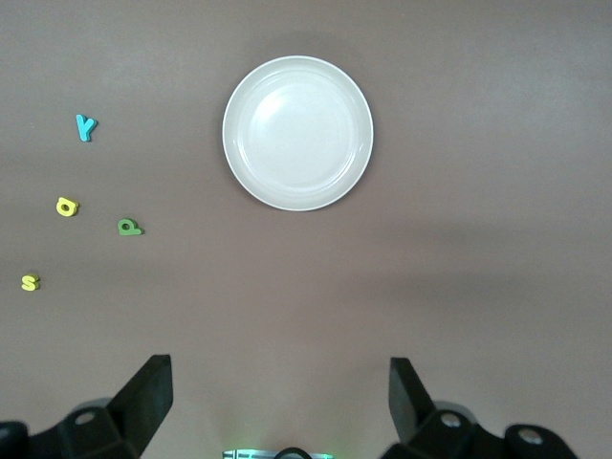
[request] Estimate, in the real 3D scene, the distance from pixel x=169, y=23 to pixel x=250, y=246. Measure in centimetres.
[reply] Roughly 31.4 centimetres.
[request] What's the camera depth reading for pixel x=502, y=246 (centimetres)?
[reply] Close to 54.8 centimetres.
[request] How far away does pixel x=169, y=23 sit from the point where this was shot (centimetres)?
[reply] That's 47.2 centimetres.
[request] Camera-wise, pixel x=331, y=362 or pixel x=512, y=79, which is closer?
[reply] The closer one is pixel x=512, y=79.
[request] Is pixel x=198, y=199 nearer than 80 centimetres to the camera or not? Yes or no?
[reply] Yes
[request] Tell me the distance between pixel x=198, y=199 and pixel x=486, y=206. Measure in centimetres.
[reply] Around 41.5 centimetres, point to point.
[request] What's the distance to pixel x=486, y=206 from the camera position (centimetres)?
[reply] Somewhere near 53.3 centimetres.
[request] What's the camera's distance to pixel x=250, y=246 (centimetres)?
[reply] Approximately 54.9 centimetres.
